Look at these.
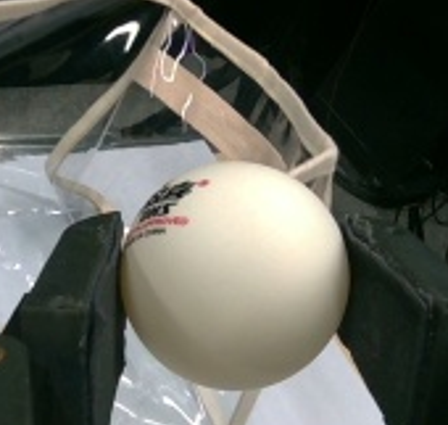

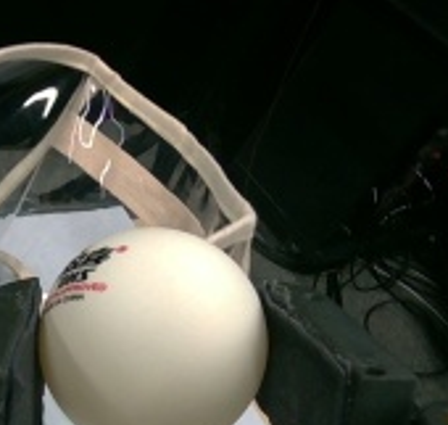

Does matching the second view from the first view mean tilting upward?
yes
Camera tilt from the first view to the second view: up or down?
up
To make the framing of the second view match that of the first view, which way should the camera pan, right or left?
left
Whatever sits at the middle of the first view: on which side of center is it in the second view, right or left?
left
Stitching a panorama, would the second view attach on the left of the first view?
no
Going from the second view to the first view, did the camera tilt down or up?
down
